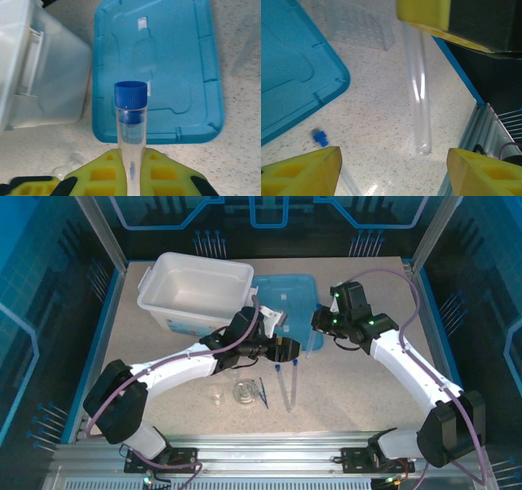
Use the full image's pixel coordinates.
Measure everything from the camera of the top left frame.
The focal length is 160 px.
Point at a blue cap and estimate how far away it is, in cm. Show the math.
Pixel: (130, 96)
Edges: (114, 95), (147, 95)
Apparent span = 147 - 114 = 33 px
Real span: about 1.5 cm
Distance from the camera = focal length * real span / apparent span = 160 * 1.5 / 33 = 7.3 cm
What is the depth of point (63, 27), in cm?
29.9
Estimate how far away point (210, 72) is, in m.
0.249
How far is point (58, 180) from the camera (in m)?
0.166
